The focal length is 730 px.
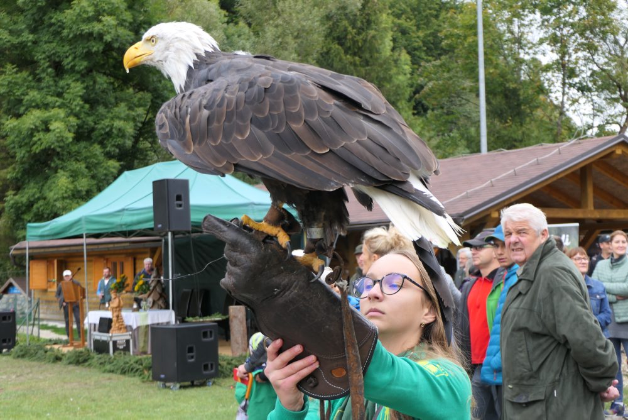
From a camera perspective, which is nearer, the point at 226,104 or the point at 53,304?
the point at 226,104

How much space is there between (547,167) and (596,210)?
1.79 meters

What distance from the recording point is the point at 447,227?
7.07ft

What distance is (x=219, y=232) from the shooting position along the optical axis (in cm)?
197

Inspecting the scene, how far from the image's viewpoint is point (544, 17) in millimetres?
28234

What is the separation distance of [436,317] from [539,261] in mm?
1807

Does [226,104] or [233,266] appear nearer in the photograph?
[233,266]

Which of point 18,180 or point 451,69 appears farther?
point 451,69

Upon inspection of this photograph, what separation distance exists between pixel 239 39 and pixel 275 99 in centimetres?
2253

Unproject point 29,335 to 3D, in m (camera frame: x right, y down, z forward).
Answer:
(-6.95, 3.06, 17.73)

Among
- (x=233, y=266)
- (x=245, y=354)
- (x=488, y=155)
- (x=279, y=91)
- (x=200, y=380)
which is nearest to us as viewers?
(x=233, y=266)

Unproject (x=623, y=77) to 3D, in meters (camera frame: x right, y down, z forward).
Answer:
(11.00, -4.72, 25.80)

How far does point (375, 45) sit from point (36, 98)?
1371 cm

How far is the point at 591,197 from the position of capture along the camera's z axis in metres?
13.1

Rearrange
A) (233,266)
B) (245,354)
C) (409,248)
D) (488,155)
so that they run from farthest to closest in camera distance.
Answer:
1. (488,155)
2. (245,354)
3. (409,248)
4. (233,266)

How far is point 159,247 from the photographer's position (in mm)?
18219

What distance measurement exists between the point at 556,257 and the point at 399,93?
1028 inches

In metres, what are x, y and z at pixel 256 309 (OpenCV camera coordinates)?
(-0.15, 0.26, 1.91)

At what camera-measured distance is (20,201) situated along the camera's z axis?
70.7 feet

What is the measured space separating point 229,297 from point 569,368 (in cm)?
1332

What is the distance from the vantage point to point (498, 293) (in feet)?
16.5

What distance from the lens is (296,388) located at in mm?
1888

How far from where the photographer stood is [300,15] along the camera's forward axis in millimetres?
26766
